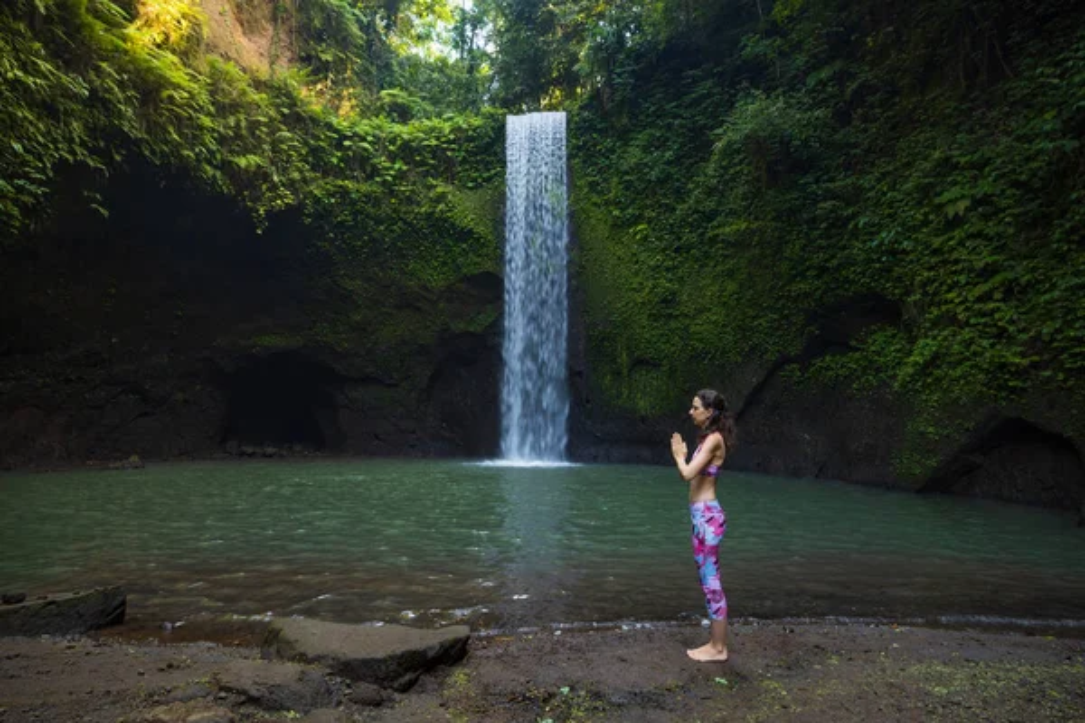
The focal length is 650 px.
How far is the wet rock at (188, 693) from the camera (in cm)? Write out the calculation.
Opposite edges: (167, 698), (214, 689)
Physical size ≈ 19.9 cm
Size in pixels = sqrt((214 - 167)^2 + (698 - 689)^2) = 48 px
Distance from the camera = focal length * physical size / size in pixels = 650 * 19.9 / 48 = 269.5 cm
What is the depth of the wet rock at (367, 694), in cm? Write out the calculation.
Opposite edges: (349, 692), (391, 699)
Physical size ≈ 18.3 cm
Size in pixels = sqrt((391 - 349)^2 + (699 - 692)^2) = 43 px
Distance from the camera = focal length * physical size / size in pixels = 650 * 18.3 / 43 = 276.6 cm
